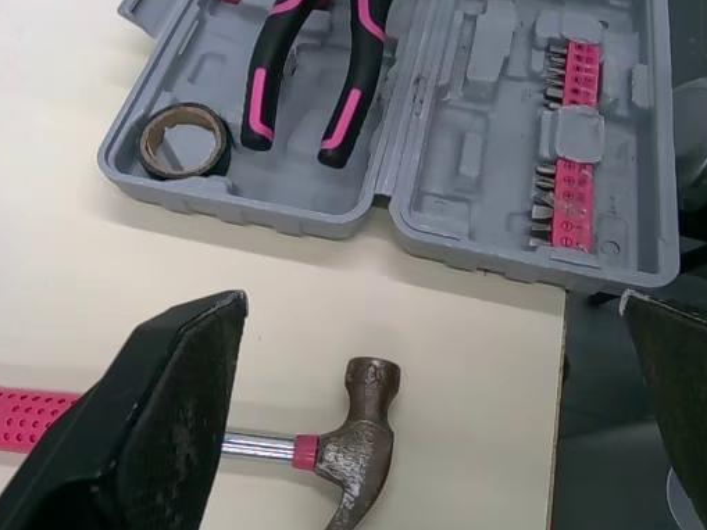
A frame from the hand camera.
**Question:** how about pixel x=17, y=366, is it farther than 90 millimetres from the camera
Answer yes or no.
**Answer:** Yes.

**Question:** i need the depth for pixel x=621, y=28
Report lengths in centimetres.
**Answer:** Around 29.3 centimetres.

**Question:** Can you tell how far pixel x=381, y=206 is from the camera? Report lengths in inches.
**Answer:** Around 9.8 inches.

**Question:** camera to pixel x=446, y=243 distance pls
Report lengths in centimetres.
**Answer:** Around 21.5 centimetres.

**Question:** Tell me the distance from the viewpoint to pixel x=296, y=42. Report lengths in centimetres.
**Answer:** Around 28.3 centimetres.

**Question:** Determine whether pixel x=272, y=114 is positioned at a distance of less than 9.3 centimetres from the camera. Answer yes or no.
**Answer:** No.

